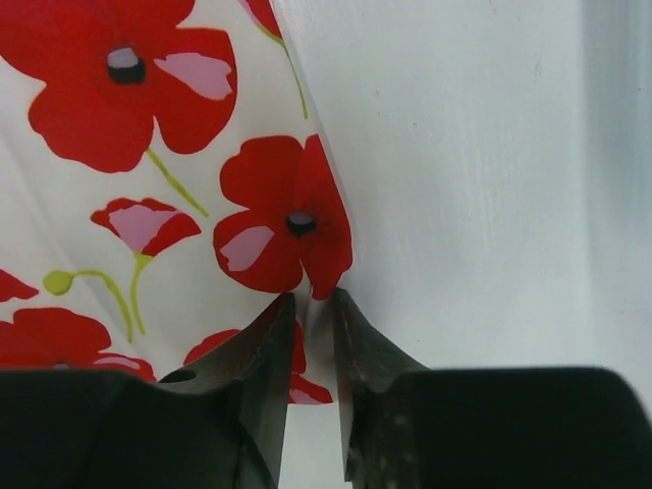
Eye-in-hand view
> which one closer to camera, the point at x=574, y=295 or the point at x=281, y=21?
The point at x=281, y=21
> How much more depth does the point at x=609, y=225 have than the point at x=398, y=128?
2.5 centimeters
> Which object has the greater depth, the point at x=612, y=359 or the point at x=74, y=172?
The point at x=612, y=359
